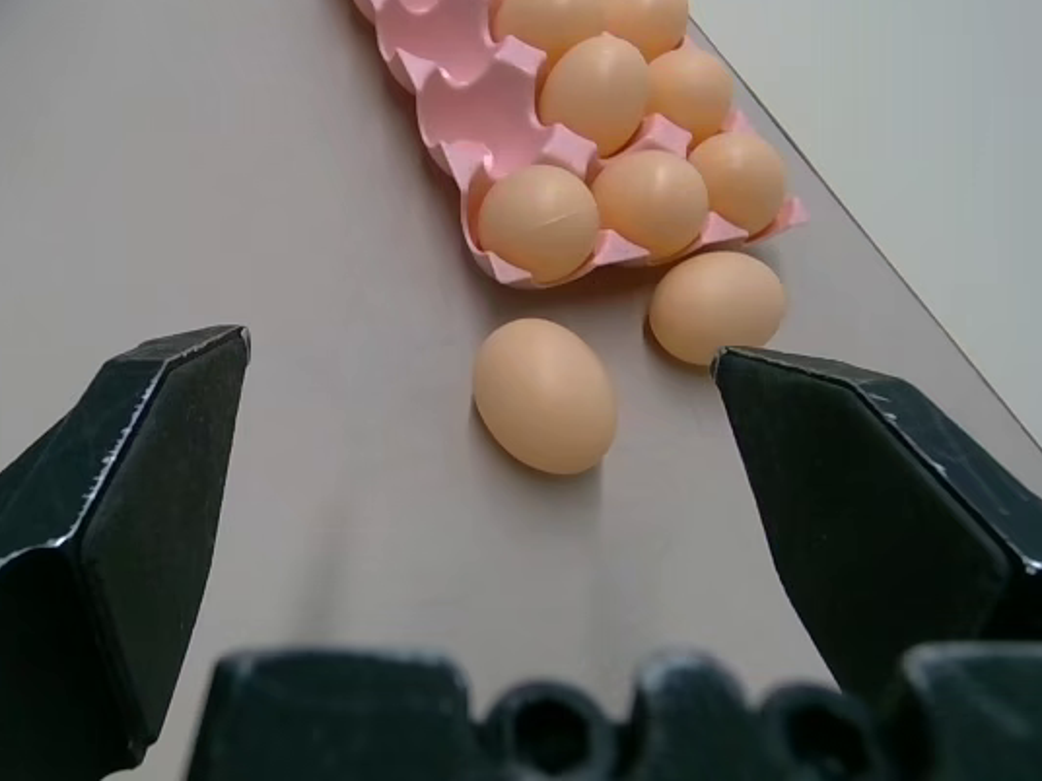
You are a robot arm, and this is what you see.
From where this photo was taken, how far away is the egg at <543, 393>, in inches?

around 8.6 inches

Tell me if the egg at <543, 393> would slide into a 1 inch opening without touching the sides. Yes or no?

no

